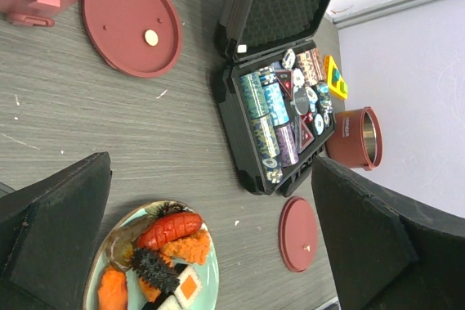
With y measured downward from the top of the image, whose center has the higher y number, the sushi roll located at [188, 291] or the sausage?
[A] the sausage
[B] the sushi roll
=> [B] the sushi roll
If the gripper moved sideways into the sausage, which side of the gripper, right or left, would trail behind the contact, as the camera sees it?
[A] left
[B] right
=> [B] right
